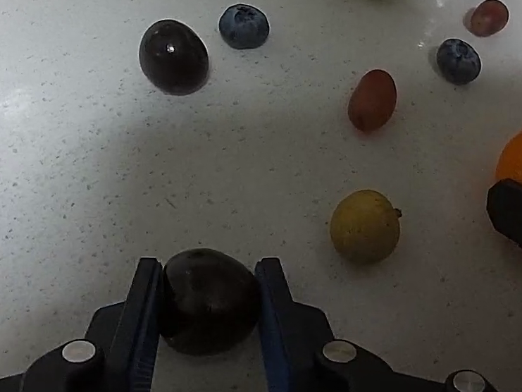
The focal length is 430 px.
### I need the width of the dark plum at (171, 51). (Unit: inches) Tell me briefly.
I'd put it at 1.2 inches.

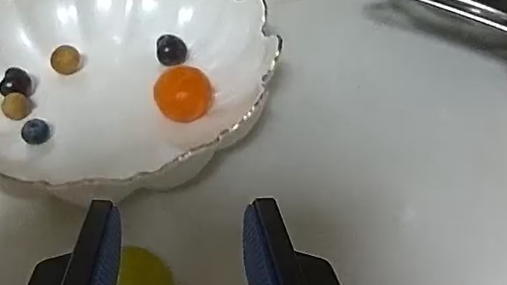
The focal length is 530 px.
### I need the width of the small orange fruit at (181, 89). (Unit: inches) Tell me briefly.
I'd put it at 1.8 inches.

